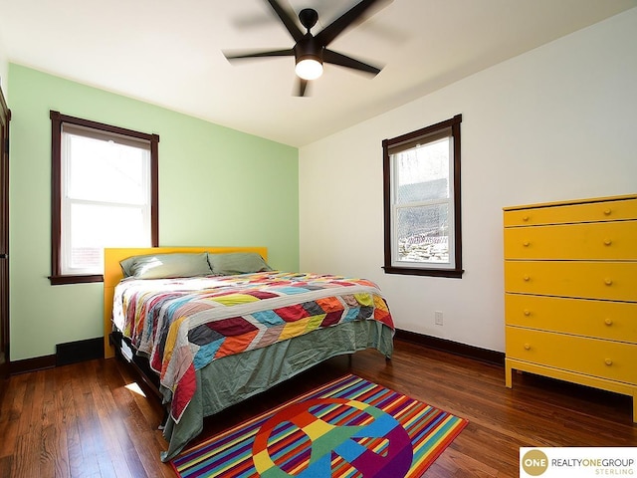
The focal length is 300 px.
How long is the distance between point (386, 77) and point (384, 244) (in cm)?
171

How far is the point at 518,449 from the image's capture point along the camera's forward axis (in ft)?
4.75

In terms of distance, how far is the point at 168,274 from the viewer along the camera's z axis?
2822 millimetres

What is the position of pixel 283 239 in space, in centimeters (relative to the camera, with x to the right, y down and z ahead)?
(-53, 1, 445)

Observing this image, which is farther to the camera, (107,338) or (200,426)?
(107,338)

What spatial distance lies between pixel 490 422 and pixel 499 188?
1.82m

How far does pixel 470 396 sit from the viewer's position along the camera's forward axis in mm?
1988

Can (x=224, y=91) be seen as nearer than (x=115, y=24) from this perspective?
No

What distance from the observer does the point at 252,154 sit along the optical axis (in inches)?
161

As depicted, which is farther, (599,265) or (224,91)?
(224,91)

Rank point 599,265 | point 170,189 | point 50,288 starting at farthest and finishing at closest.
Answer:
point 170,189 > point 50,288 > point 599,265

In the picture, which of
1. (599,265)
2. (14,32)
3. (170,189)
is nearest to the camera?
(599,265)

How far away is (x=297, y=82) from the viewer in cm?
240

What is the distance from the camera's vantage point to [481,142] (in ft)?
8.82

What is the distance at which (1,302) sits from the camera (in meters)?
2.24

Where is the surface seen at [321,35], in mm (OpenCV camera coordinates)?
(22, -1264, 1854)

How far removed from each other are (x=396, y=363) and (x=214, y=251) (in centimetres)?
236

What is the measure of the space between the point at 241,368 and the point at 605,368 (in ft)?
6.98

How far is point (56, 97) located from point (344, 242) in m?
3.27

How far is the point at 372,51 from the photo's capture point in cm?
237

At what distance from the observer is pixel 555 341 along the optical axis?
6.39 ft

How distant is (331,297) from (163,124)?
2727mm

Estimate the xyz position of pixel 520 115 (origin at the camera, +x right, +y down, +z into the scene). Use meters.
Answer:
(1.66, -1.02, 2.46)
